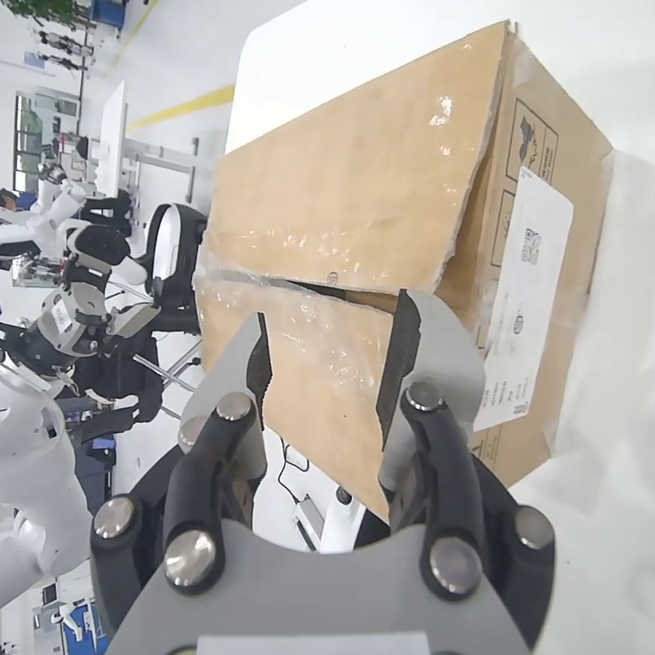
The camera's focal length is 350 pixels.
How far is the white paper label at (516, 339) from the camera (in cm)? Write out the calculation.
Physical span ≈ 12.8 cm
Opposite edges: (499, 423), (548, 184)
Span in the image = √((548 − 499)² + (423 − 184)²) = 244 px
Distance from the camera = focal length × physical span / span in the image = 350 × 12.8 / 244 = 18.4 cm
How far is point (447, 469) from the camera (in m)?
0.068
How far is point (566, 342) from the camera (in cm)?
23.4
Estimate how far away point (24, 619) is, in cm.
440.3
